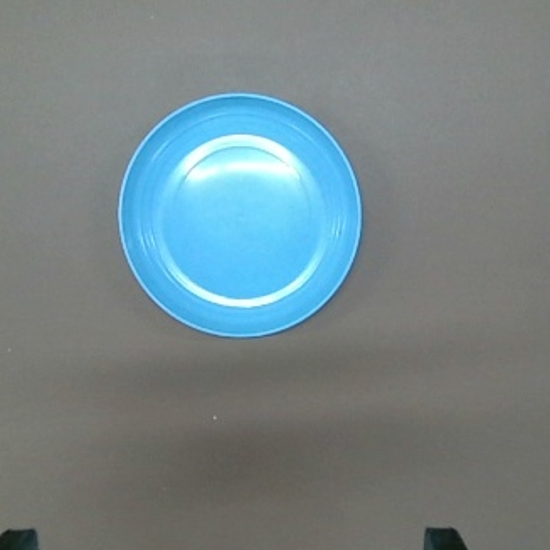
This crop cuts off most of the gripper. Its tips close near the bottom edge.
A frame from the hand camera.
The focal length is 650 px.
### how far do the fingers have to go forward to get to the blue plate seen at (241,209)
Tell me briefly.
395 mm.

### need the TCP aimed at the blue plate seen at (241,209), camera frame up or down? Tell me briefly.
The answer is up.

